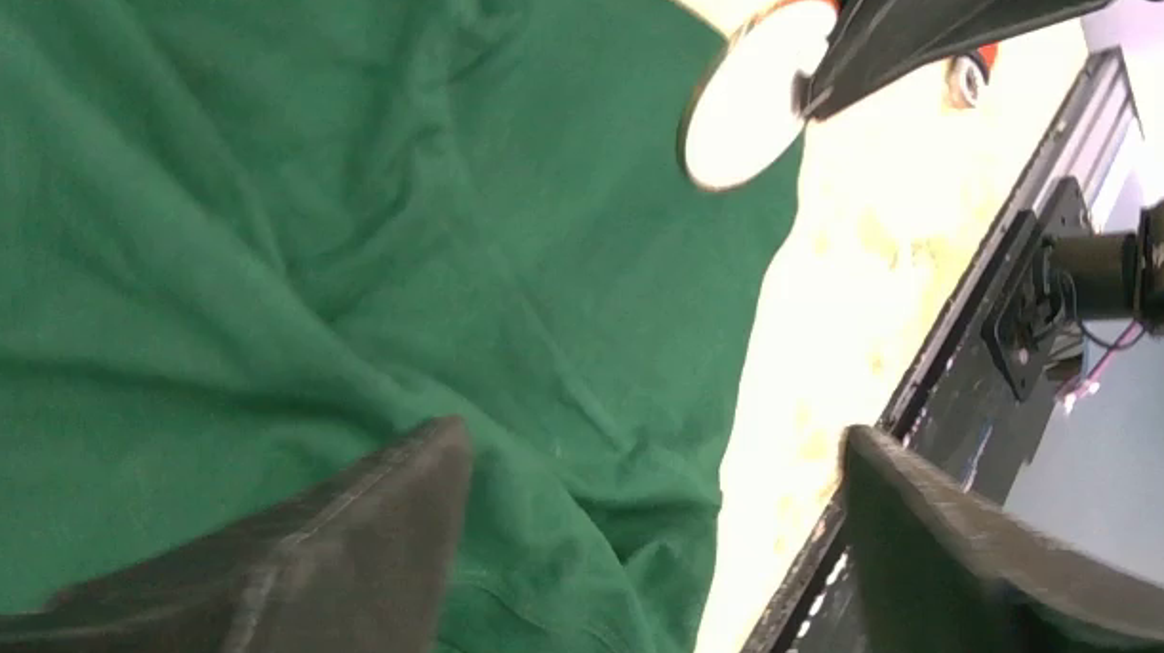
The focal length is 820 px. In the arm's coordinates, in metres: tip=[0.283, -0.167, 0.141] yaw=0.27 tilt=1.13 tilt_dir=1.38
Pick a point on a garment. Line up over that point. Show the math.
Garment: at (292, 214)
Going straight down, the gripper lands at: (357, 417)
Offset right in the image ≈ -0.022 m
Offset up in the image ≈ 0.058 m
Image right, in the arm's axes = (cos(yaw), sin(yaw)) = (cos(0.27), sin(0.27)) = (0.964, 0.267)
Image up, in the arm's axes = (-sin(yaw), cos(yaw)) = (-0.267, 0.964)
Move = offset right × image right + offset up × image up = -0.022 × (0.964, 0.267) + 0.058 × (-0.267, 0.964) = (-0.037, 0.050) m
Target = tip + move = (0.283, -0.167) + (-0.037, 0.050) = (0.246, -0.117) m
Length of the move = √((-0.037)² + 0.050²) = 0.062 m
Lined up to begin with (within 0.02 m)? 0.062 ≥ 0.02, so no
